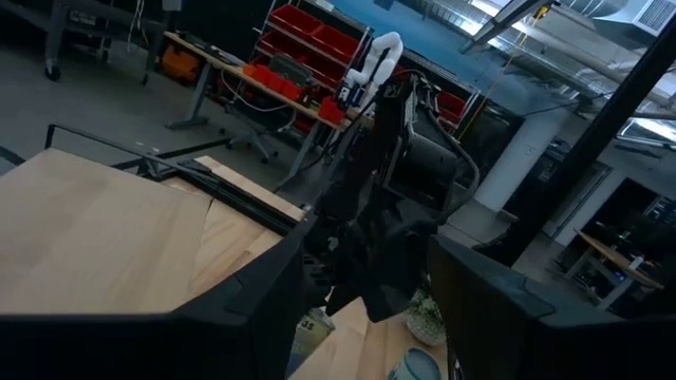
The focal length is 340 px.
Determine whether the shelf board @ (x=95, y=232) is within 24 centimetres of the end-effector fingertips. True or false?
false
